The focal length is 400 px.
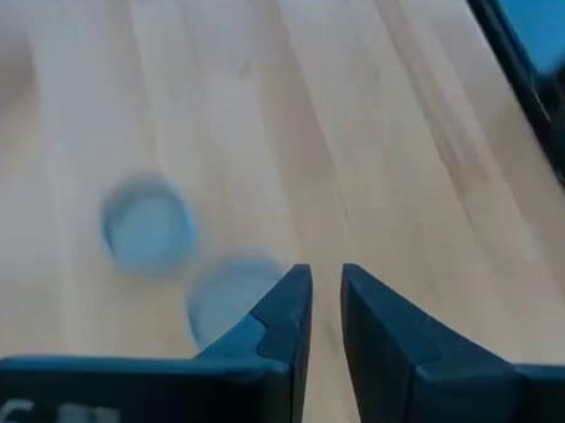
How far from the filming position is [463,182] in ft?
1.13

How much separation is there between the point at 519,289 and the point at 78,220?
1.179ft

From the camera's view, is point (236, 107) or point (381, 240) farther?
point (236, 107)

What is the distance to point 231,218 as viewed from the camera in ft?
1.08

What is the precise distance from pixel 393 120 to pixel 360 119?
0.096 ft

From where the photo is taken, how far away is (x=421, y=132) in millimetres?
358

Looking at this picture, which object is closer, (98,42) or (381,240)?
(381,240)

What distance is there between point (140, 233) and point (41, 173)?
116mm

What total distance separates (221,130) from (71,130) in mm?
131

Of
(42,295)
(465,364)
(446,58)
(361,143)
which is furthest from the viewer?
(446,58)

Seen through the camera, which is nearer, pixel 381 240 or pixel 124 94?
pixel 381 240

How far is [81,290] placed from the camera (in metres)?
0.31

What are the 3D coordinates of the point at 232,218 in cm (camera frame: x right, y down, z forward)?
(-4.1, 0.6, 32.9)

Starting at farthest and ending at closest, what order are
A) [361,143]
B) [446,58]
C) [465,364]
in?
[446,58]
[361,143]
[465,364]

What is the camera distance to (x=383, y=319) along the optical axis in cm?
7.2

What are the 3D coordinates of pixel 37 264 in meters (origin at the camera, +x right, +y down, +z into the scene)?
(-0.191, 0.042, 0.314)

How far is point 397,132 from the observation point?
0.36 metres

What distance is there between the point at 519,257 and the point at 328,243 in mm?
158

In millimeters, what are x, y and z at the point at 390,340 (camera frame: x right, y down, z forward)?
(18, 21, 66)

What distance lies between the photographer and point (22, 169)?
1.108 ft

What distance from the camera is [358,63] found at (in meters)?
0.38

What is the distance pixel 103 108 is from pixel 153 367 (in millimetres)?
369

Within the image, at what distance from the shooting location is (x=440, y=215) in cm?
33.5
